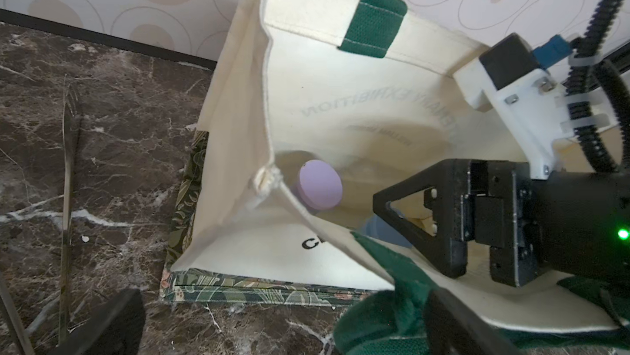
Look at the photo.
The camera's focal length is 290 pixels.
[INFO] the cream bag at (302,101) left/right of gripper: right
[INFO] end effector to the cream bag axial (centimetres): 16.0
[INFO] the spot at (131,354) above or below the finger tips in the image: below
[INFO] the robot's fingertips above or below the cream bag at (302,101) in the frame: below
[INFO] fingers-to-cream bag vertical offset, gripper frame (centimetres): 0.7 up
